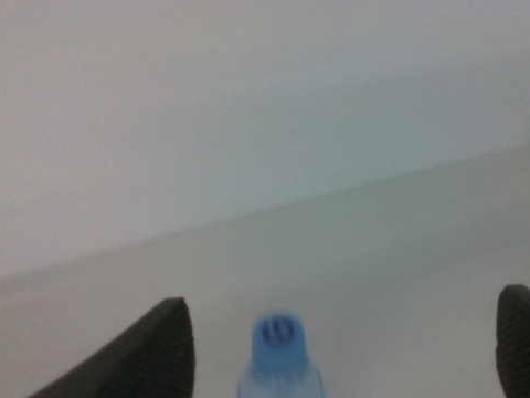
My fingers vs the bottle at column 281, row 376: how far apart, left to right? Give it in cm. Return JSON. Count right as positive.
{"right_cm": -3.5}

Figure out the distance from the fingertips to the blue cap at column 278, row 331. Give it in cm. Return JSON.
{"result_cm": 19.7}

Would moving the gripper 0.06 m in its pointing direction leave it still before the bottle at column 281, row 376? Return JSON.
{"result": true}

